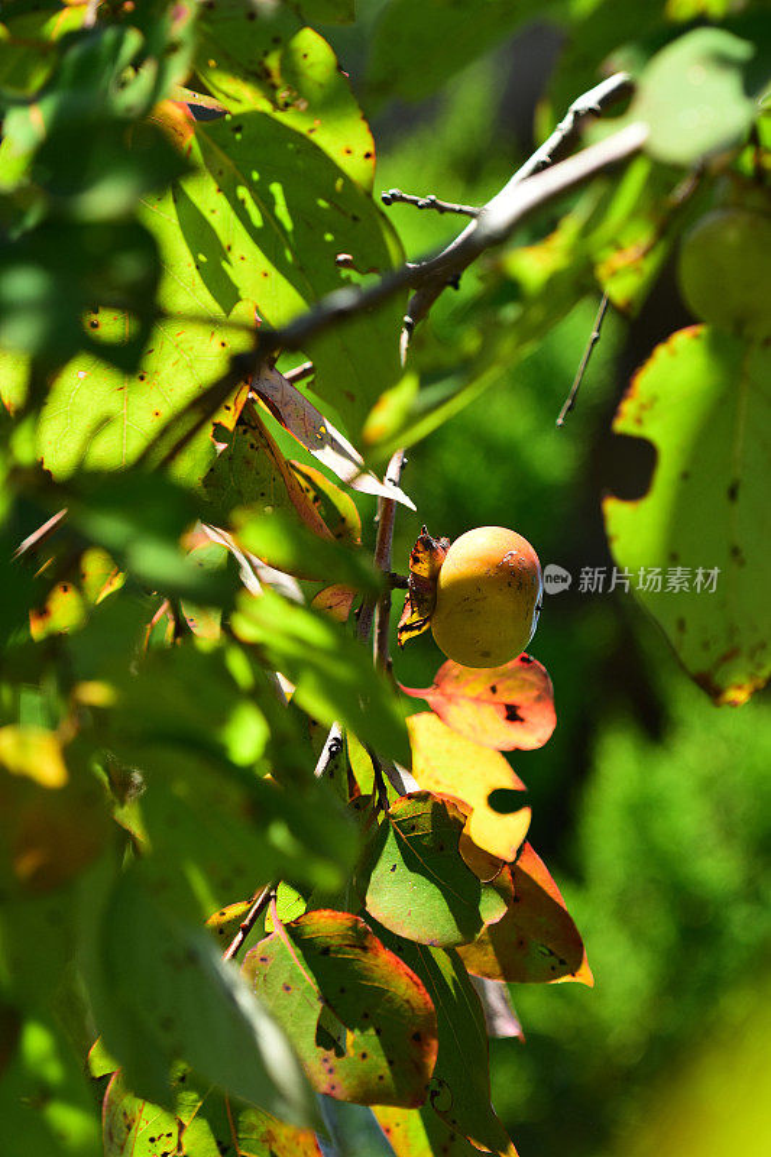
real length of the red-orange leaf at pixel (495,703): 5.7cm
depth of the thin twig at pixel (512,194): 44.5cm
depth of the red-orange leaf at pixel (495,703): 60.4cm
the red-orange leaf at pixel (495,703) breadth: 3.1cm
